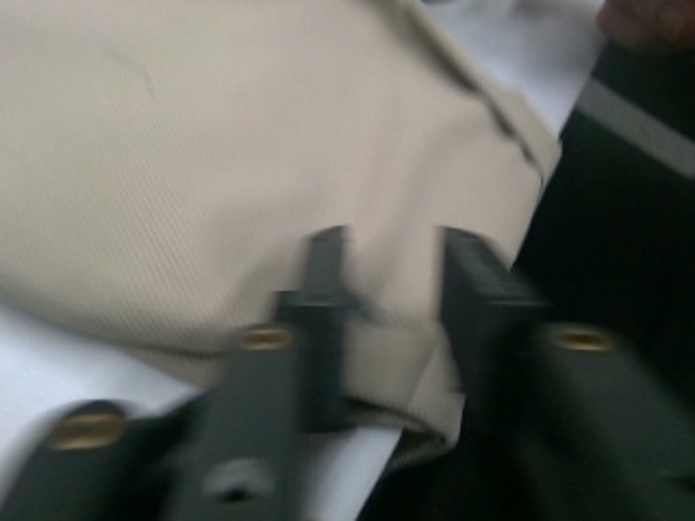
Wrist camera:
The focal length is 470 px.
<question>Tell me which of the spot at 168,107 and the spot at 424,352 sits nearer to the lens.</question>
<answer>spot at 424,352</answer>
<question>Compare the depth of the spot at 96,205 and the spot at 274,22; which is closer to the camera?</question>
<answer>spot at 96,205</answer>
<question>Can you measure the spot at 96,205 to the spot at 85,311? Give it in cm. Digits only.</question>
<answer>2.5</answer>
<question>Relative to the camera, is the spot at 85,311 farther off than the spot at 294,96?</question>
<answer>no</answer>
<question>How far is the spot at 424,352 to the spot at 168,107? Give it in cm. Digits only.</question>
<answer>9.8</answer>
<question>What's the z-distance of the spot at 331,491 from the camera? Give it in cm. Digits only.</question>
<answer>9.5</answer>
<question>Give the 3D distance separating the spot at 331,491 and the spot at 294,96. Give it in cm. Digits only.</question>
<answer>12.2</answer>
